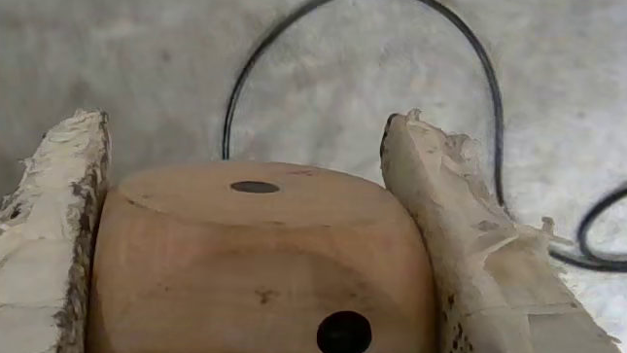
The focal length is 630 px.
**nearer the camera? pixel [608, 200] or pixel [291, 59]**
pixel [291, 59]

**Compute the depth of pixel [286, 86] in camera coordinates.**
51.2 cm

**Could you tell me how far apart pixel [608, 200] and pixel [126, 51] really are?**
44.1 cm

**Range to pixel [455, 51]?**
51.5 cm

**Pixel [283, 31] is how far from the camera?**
49.0 cm

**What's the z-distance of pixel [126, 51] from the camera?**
48.2 cm

